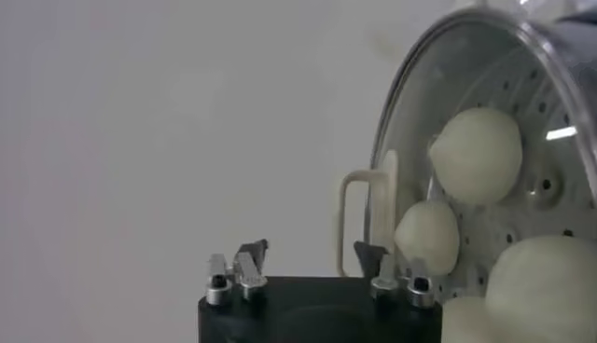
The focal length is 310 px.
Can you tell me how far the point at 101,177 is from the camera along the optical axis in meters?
0.561

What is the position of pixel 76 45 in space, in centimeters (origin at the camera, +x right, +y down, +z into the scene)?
(-42.4, -24.2, 57.6)

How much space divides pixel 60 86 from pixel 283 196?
1.534 feet

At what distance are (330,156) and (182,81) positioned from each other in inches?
12.17

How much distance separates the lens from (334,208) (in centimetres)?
56.0

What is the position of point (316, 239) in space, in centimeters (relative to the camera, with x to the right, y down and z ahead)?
(3.0, 11.9, 55.3)

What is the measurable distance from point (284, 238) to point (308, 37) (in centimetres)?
37.9

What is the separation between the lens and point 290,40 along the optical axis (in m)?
0.583

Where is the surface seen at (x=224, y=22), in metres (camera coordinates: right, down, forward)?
(-0.144, -0.285, 0.580)

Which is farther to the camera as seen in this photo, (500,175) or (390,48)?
(390,48)

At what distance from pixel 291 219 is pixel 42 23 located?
597 millimetres

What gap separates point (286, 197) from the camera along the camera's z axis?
1.826ft

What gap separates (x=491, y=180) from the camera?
213mm

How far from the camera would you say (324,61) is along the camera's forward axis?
0.583m

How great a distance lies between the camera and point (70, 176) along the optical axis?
56.0 centimetres

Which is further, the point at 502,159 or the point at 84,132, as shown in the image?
the point at 84,132

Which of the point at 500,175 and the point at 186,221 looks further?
the point at 186,221

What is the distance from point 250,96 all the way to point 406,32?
1.078ft

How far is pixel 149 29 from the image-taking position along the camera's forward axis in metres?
0.581

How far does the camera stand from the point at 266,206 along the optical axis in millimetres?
554

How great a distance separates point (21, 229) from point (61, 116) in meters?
0.216
